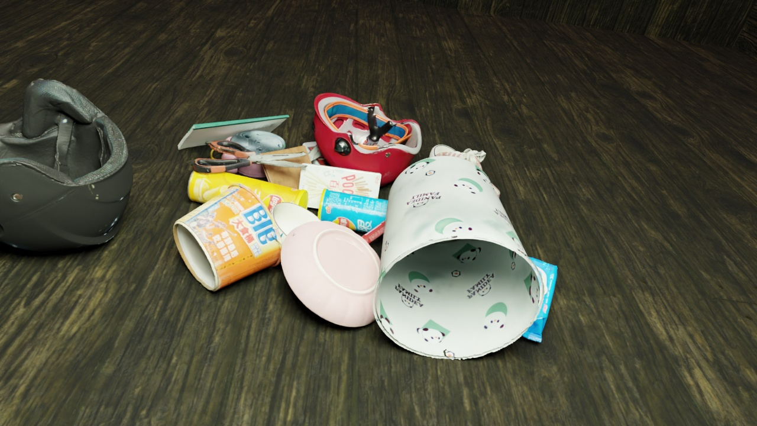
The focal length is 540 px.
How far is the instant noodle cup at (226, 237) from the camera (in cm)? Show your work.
Opposite edges: (183, 261), (270, 215)
Real span parallel to the image plane ≈ 15.4 cm
Span in the image = √((270 − 183)² + (261 − 215)²) = 98 px
Depth = focal length × real span ÷ span in the image = 540 × 15.4 ÷ 98 = 84.9 cm
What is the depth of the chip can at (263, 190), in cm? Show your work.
Opposite edges: (188, 185), (307, 199)
Real span parallel to the image plane ≈ 22.6 cm
Span in the image = √((307 − 188)² + (199 − 185)²) = 120 px
Depth = focal length × real span ÷ span in the image = 540 × 22.6 ÷ 120 = 101.7 cm
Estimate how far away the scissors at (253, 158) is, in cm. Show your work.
Opposite edges: (194, 160), (306, 154)
Real span parallel to the image plane ≈ 21.5 cm
Span in the image = √((306 − 194)² + (160 − 154)²) = 112 px
Depth = focal length × real span ÷ span in the image = 540 × 21.5 ÷ 112 = 103.7 cm
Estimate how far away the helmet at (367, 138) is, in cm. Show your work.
Opposite edges: (313, 105), (421, 146)
Real span parallel to the image plane ≈ 24.6 cm
Span in the image = √((421 − 313)² + (146 − 105)²) = 116 px
Depth = focal length × real span ÷ span in the image = 540 × 24.6 ÷ 116 = 114.5 cm
